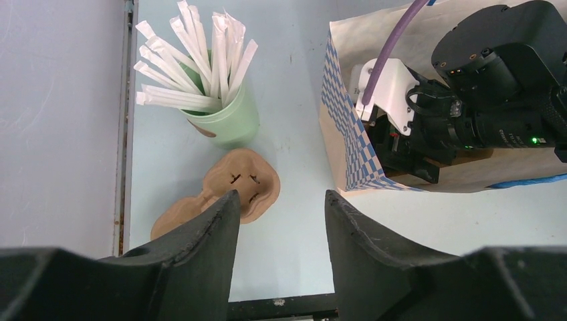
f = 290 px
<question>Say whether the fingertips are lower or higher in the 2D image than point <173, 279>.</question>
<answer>higher</answer>
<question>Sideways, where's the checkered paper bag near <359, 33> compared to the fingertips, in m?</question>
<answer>right 0.079 m</answer>
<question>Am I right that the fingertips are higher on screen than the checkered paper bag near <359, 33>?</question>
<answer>no</answer>
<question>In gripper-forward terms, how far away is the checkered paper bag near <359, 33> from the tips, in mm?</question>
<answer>approximately 207 mm</answer>
